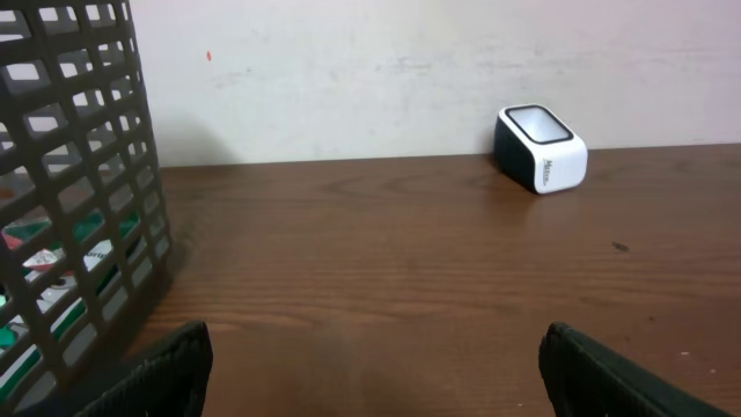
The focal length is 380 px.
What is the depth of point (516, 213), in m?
0.463
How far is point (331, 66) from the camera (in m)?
0.536
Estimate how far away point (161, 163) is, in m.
0.598
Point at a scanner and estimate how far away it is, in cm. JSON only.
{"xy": [541, 147], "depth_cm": 47.2}
